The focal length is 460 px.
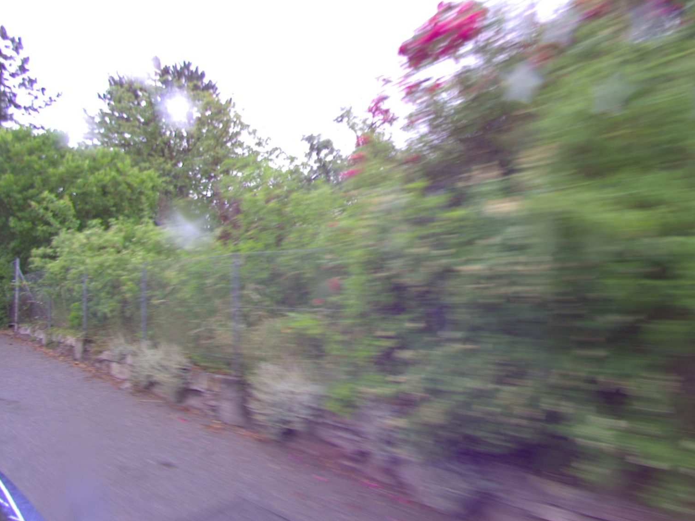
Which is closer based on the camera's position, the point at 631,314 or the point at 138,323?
the point at 631,314

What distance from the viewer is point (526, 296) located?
223 centimetres

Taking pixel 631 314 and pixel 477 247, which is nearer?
pixel 631 314

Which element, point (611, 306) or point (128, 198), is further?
point (128, 198)

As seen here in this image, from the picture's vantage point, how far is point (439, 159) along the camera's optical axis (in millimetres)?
3895

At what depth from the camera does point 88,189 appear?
11258 millimetres

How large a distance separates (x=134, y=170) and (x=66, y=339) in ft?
20.6

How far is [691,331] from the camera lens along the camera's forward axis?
1.72m

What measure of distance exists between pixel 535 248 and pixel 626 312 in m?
0.54

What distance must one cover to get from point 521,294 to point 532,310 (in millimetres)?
123

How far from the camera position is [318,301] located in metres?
5.66

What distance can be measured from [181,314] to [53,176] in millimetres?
7101

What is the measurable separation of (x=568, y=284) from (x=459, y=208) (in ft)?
2.65

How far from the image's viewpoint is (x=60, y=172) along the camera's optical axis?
11076 mm

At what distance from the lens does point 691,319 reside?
78.7 inches

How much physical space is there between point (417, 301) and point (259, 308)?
3214 millimetres

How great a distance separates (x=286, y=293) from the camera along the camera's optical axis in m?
5.84

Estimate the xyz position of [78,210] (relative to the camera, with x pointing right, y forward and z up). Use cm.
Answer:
(-641, 1138, 116)

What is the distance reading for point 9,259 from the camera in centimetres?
1148

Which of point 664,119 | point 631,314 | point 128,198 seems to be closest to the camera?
point 631,314

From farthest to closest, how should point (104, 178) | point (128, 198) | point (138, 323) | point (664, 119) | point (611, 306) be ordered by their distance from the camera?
point (128, 198)
point (104, 178)
point (138, 323)
point (664, 119)
point (611, 306)

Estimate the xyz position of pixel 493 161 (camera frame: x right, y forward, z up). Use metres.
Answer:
(1.15, 3.59, 0.76)

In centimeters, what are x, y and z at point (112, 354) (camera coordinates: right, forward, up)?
(-593, 1207, -233)
